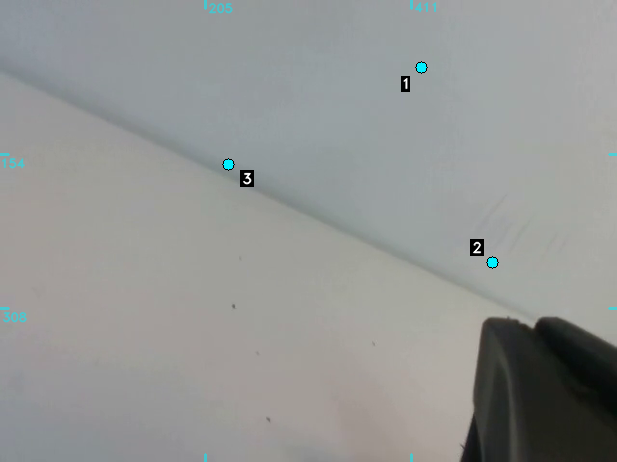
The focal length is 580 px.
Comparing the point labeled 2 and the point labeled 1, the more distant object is the point labeled 2.
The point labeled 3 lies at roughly 683 millimetres from the camera.
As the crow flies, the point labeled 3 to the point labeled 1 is 242 millimetres.
